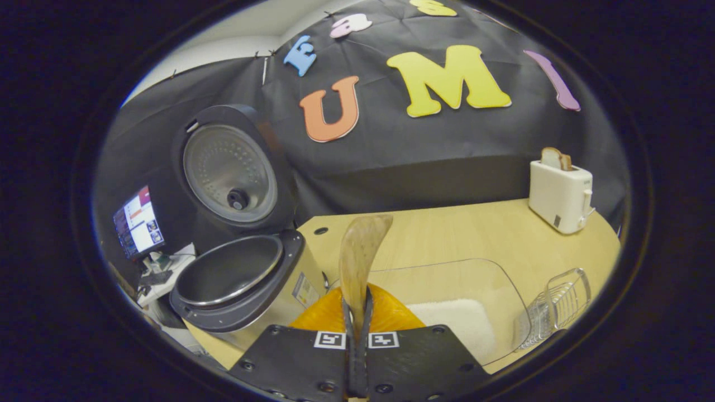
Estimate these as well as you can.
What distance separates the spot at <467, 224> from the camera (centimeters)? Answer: 44.8 cm
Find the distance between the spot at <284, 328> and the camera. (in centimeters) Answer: 7.1 cm
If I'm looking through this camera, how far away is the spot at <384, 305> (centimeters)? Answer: 10.5 cm
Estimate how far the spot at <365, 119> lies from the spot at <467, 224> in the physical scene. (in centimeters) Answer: 55.2 cm
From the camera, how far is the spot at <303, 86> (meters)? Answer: 0.689 m
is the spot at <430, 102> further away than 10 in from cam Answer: yep
